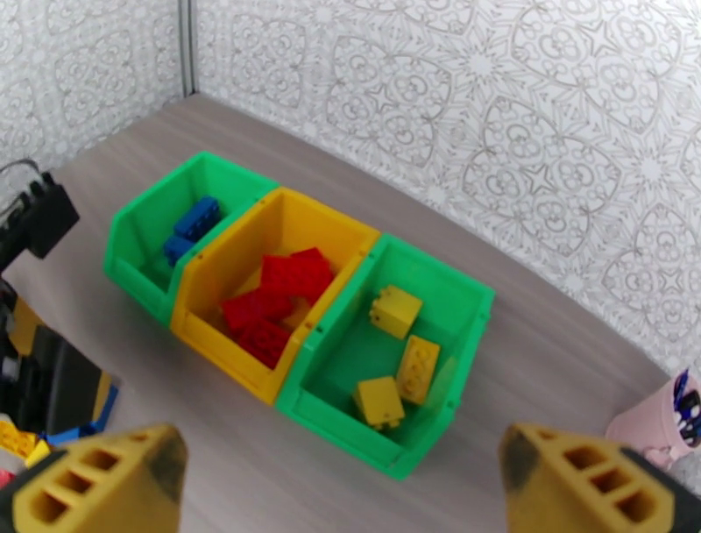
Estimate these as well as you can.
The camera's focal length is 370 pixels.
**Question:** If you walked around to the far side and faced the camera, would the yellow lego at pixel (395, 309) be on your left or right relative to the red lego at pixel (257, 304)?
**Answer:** Left.

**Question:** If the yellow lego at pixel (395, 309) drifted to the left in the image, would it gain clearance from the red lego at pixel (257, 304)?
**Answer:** No.

